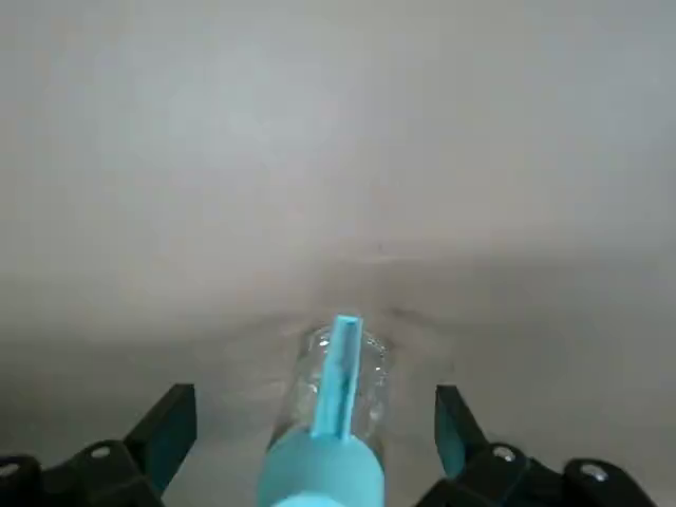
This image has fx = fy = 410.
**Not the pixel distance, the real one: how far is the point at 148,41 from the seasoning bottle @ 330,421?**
roughly 33.5 cm

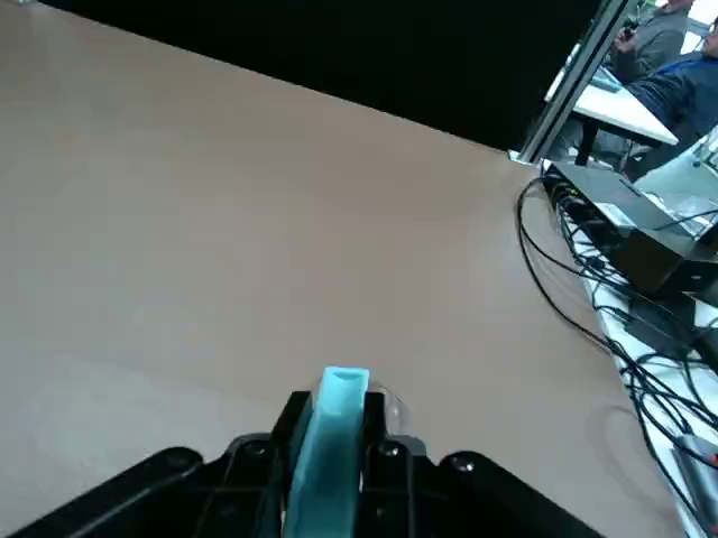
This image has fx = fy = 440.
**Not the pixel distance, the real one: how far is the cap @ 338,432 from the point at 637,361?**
roughly 61.1 cm

